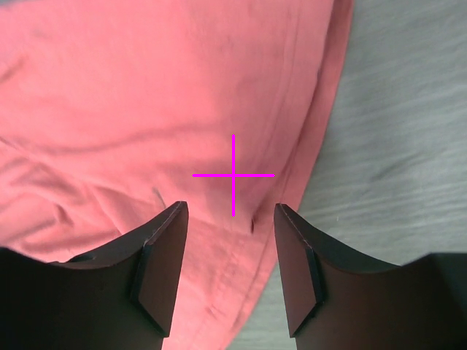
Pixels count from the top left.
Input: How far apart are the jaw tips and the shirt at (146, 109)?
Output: Approximately 10.4 centimetres
